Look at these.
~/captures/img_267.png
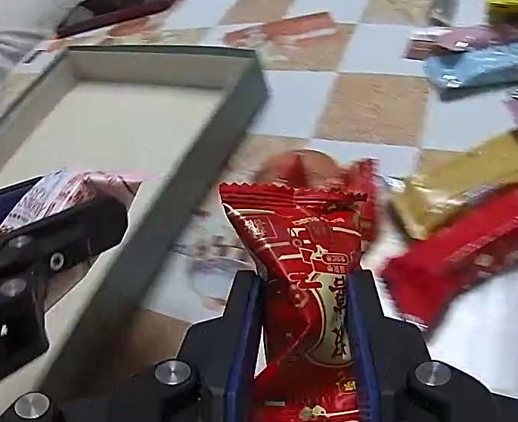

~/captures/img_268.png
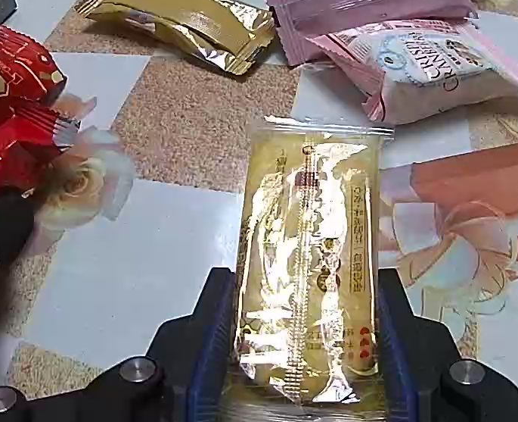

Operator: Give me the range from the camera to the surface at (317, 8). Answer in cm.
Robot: The depth is 17.1 cm.
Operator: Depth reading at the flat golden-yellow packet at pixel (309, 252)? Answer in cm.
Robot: It's about 11.9 cm away.
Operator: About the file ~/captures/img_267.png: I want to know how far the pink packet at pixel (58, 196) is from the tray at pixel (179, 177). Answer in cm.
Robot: 8.8 cm or so.
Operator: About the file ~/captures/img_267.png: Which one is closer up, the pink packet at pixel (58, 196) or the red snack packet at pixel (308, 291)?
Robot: That's the red snack packet.
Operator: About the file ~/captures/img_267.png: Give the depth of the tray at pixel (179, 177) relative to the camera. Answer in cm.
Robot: Estimated at 24.1 cm.
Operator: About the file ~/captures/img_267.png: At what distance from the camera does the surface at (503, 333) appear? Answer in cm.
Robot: 17.3 cm from the camera.
